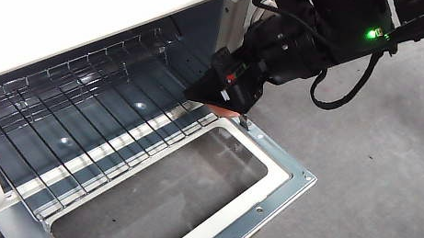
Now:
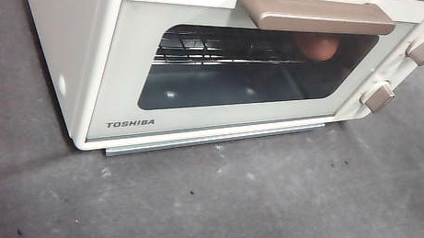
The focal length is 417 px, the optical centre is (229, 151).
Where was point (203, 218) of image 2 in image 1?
out of view
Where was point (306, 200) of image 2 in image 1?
[221, 183]
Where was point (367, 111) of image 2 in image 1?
hidden
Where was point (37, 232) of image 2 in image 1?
out of view
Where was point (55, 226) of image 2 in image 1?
out of view
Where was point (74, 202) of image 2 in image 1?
out of view
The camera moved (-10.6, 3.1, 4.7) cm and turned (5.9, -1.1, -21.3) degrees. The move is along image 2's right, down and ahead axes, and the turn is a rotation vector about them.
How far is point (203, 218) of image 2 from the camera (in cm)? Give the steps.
In image 1: out of view, so can't triangulate
Estimated depth ≈ 38.0 cm
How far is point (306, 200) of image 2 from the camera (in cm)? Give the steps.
In image 1: (221, 183)
Lens distortion: small
Corrected for the turn = (221, 183) rotated by (-5.9, 1.1, 21.3) degrees = (210, 222)
Parallax in x = 210 − 306 = -96 px
Pixels from centre = 210 − 229 = -19 px
Depth = (focal length × move right − pixels from centre × move ahead) ÷ parallax = (417 × (-10.6) − (-19) × 4.7) ÷ (-96) = (-4420.2 − (-89.3)) ÷ (-96) = -4330.9 ÷ (-96) = 45.1 cm
